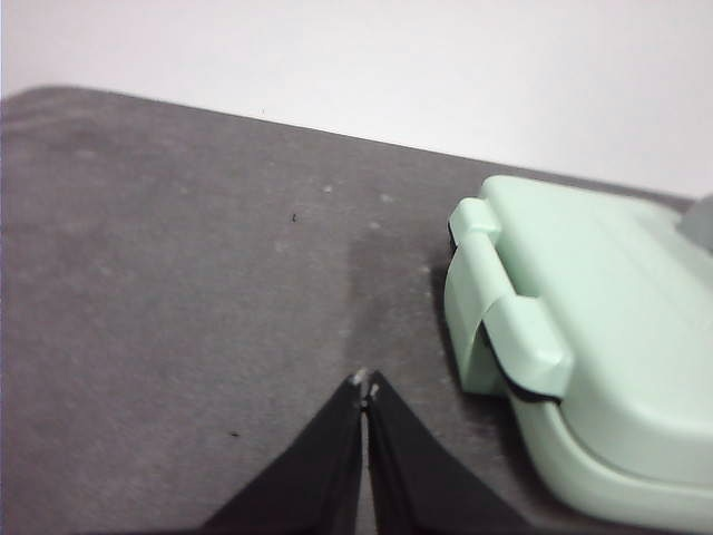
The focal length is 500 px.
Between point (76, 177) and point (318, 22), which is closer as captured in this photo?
point (76, 177)

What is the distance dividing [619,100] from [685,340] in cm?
55.9

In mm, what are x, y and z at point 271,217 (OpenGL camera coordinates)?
(-83, 45, -450)

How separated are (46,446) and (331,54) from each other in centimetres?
56.0

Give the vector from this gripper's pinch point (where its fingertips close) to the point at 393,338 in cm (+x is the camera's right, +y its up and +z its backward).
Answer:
(1.8, -1.8, -21.7)

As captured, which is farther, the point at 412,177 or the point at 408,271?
the point at 412,177

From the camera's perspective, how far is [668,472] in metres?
0.20

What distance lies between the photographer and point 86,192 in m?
0.42

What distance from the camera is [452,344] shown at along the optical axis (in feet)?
1.14

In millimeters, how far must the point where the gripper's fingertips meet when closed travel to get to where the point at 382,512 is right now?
30

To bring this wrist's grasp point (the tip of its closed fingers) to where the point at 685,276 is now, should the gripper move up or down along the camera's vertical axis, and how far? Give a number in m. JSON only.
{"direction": "up", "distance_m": 0.024}

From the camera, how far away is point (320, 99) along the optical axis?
0.68 m

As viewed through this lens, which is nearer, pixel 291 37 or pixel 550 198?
pixel 550 198

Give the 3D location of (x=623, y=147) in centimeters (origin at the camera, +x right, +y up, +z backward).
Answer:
(37.0, 17.2, -72.8)

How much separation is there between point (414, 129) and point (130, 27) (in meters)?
0.38

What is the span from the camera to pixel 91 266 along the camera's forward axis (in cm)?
34.0

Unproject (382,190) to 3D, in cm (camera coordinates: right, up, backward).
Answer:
(2.0, 8.6, -55.7)

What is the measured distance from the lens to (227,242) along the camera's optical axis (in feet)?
1.31

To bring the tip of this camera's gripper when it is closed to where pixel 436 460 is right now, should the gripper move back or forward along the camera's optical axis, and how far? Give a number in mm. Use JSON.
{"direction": "back", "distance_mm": 43}

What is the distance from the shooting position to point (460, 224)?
1.158 ft

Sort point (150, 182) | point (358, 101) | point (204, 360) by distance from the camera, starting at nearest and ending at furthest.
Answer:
1. point (204, 360)
2. point (150, 182)
3. point (358, 101)

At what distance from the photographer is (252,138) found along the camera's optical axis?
61.4cm

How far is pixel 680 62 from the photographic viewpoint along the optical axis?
669mm

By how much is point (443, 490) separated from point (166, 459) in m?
0.20

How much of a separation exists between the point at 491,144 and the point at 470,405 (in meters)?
0.51

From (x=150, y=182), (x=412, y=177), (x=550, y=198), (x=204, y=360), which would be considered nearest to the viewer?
(x=204, y=360)

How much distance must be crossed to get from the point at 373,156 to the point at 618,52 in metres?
0.35
